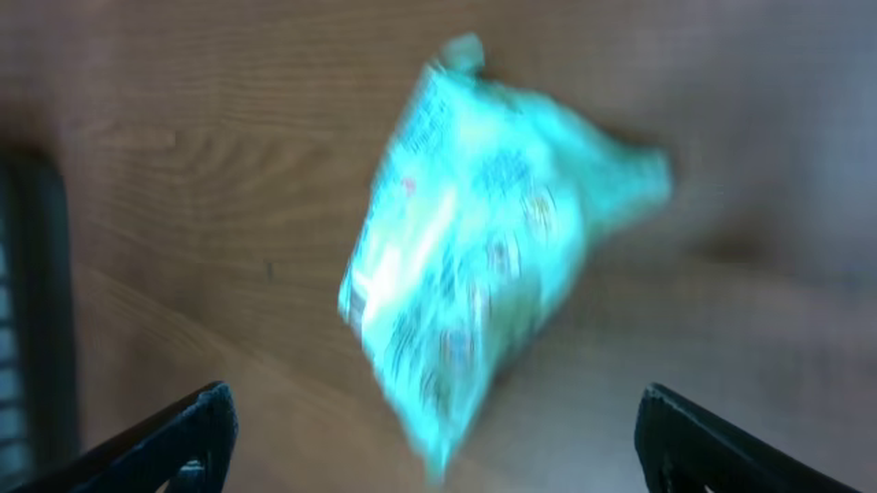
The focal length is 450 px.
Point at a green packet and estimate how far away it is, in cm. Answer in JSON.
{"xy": [507, 185], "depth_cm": 13.1}
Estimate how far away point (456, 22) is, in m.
0.164
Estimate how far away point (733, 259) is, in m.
0.126
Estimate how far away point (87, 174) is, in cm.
36.2
